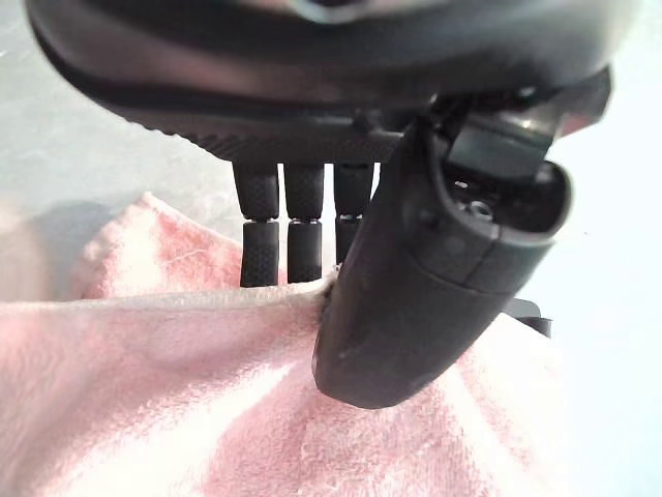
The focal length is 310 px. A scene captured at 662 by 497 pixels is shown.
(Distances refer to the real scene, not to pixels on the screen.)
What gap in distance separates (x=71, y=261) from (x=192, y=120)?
239mm

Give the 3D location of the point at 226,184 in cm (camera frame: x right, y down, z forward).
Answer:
(-8.5, -6.0, 25.2)

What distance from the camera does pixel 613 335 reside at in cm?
23.1

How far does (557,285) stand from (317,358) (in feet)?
0.77

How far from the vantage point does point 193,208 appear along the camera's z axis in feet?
0.81

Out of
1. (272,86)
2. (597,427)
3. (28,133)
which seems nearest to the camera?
(272,86)

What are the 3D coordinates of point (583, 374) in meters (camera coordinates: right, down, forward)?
(0.181, 0.083, 0.223)

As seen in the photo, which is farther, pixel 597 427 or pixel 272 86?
pixel 597 427

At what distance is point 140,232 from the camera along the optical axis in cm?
19.9

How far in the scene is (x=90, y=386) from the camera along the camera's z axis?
0.12 metres

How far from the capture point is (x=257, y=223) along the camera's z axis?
0.13 metres

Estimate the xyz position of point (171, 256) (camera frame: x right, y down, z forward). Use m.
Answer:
(-0.099, -0.002, 0.193)

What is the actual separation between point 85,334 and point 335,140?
5.09 inches

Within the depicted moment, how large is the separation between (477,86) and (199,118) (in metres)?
0.05

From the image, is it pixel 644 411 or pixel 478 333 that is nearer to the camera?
pixel 478 333

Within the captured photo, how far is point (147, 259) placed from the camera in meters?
0.19

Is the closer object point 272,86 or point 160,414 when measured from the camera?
point 272,86

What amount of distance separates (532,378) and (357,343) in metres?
0.11

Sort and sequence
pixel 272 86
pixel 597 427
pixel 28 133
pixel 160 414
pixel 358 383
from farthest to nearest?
pixel 28 133
pixel 597 427
pixel 160 414
pixel 358 383
pixel 272 86

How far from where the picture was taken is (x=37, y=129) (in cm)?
25.6

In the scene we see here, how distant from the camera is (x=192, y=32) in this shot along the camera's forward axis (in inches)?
1.64

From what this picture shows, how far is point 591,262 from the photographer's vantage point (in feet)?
0.81
